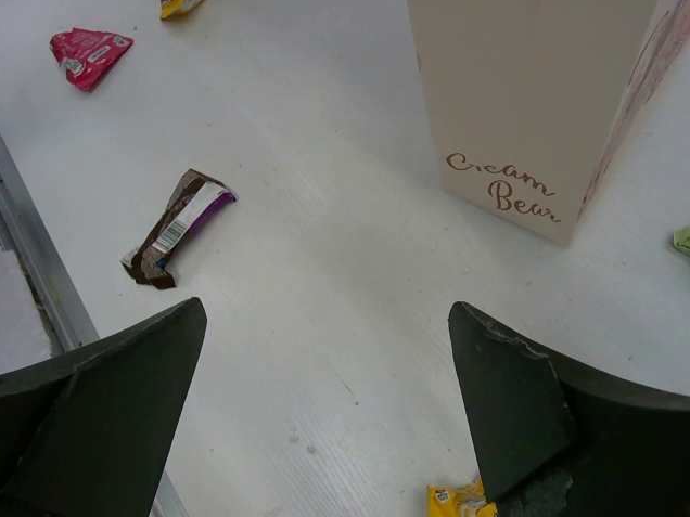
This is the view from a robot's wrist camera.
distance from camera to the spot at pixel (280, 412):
32.8 cm
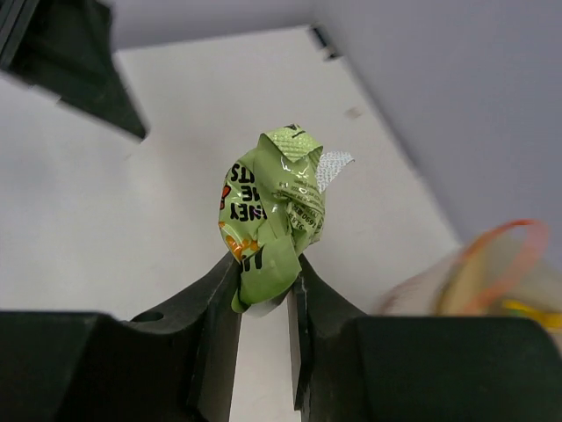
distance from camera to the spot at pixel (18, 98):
58.8 cm
